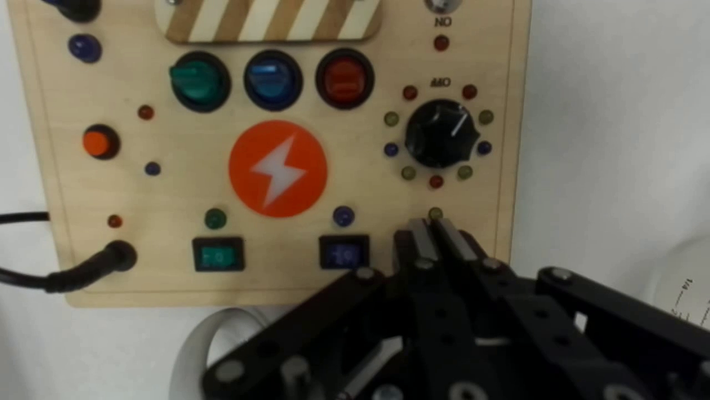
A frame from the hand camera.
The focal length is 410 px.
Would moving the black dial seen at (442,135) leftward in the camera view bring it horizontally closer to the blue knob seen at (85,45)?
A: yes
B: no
A
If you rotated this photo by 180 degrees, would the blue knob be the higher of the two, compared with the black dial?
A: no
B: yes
A
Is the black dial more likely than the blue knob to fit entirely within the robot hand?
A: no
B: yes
A
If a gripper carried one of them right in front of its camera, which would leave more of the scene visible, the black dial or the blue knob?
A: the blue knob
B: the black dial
A
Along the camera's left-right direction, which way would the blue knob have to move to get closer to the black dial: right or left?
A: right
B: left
A
